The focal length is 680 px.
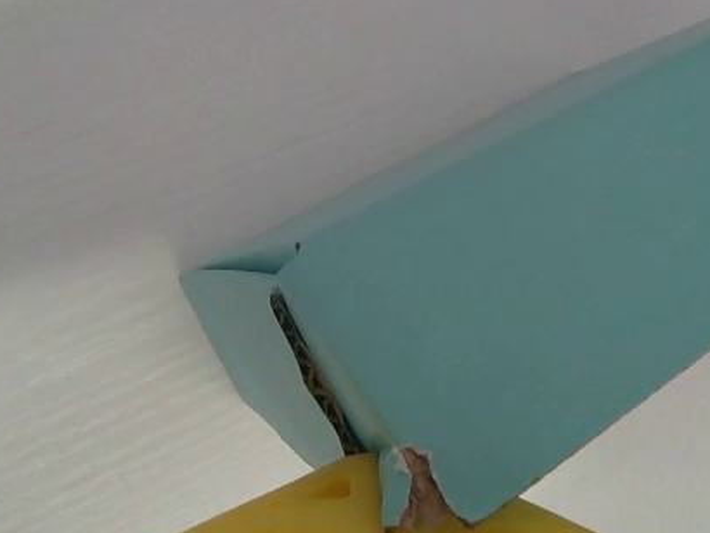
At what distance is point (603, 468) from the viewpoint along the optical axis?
0.240 m

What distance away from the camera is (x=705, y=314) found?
0.081 m

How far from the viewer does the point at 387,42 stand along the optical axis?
0.207m

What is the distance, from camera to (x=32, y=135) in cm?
16.9

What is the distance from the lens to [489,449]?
2.83 inches

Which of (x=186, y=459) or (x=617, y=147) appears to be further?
(x=186, y=459)

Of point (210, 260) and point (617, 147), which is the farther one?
point (210, 260)

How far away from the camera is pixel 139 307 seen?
179 mm

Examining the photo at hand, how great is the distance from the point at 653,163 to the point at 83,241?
5.44 inches

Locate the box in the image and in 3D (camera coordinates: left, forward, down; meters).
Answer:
[589,296], at (-0.028, 0.080, 0.004)

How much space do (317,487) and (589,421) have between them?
0.032 metres

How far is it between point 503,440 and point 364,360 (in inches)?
0.66

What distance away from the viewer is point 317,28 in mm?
198

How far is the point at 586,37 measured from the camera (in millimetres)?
236

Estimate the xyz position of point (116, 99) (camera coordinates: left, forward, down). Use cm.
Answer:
(6.3, 17.7, -4.4)

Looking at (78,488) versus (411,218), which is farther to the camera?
(78,488)

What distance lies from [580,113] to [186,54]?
125 millimetres

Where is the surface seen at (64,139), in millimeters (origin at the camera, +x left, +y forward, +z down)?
(74, 172, -32)
